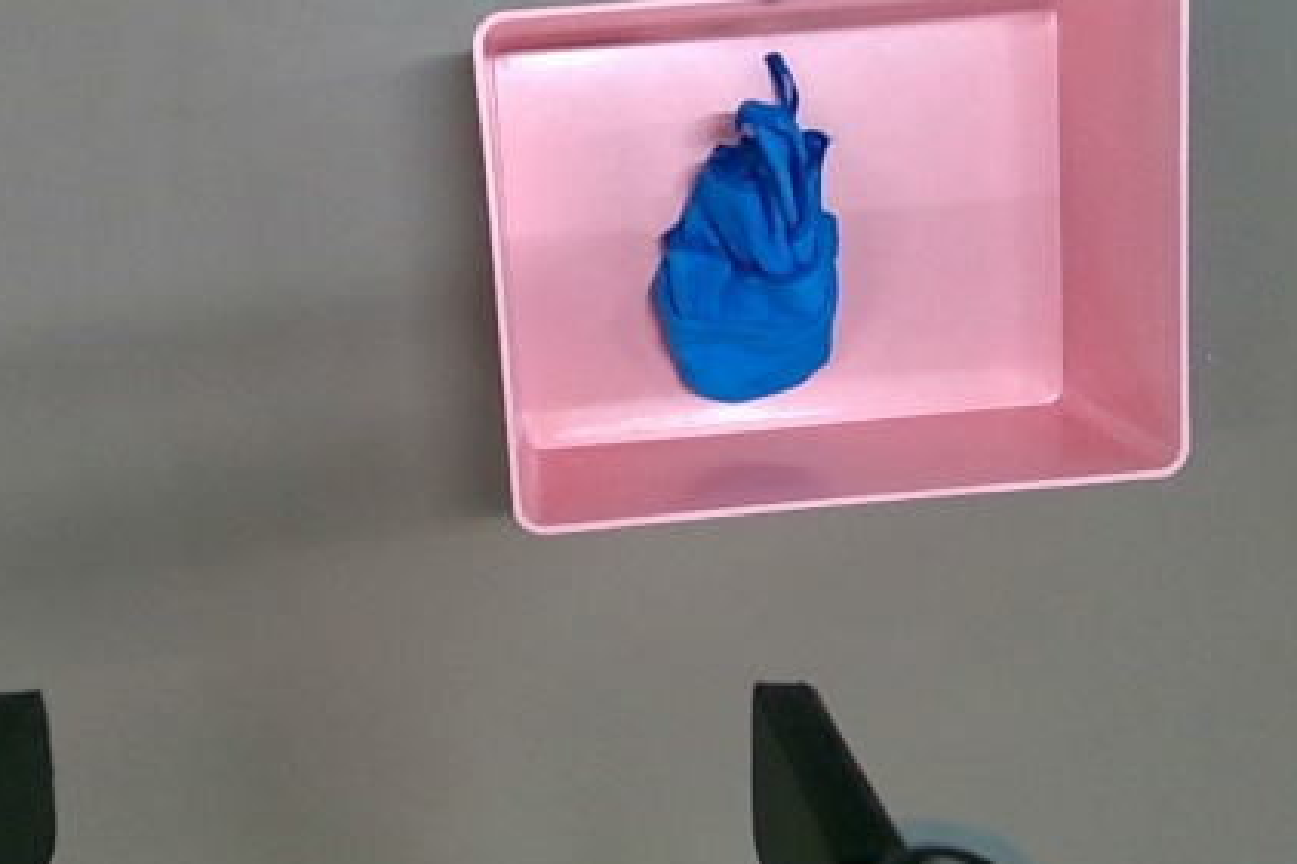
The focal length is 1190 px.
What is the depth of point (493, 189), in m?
0.560
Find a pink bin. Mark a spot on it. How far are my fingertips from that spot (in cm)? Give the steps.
Where the fingertips would meet: pixel (402, 708), depth: about 16.4 cm
Pink bin: pixel (1003, 115), depth: about 62.8 cm
Ahead = object depth - fingertip depth = 62.8 - 16.4 = 46.4 cm
Right of the fingertips: about 28.8 cm
Down from the fingertips: about -14.5 cm
Total distance = sqrt(ahead^2 + right^2 + down^2) = sqrt(46.4^2 + 28.8^2 + (-14.5)^2) = 56.5 cm
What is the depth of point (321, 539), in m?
0.657
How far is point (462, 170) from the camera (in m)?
0.628
